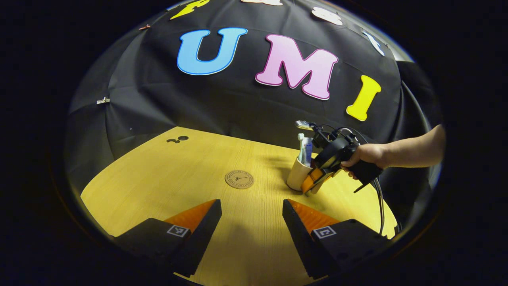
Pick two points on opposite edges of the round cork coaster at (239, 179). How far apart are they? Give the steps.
Real span: about 8.7 cm
Edges: (224, 177), (254, 180)
Span in the image = sqrt((254 - 224)^2 + (180 - 177)^2) = 30 px
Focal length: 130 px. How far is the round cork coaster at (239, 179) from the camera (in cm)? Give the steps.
Distance from the camera = focal length * real span / span in the image = 130 * 8.7 / 30 = 37.7 cm
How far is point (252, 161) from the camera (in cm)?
47.0
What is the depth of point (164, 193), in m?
0.23
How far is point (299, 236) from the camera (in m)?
0.08
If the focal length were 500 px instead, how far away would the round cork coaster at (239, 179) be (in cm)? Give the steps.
Distance from the camera = focal length * real span / span in the image = 500 * 8.7 / 30 = 145.0 cm
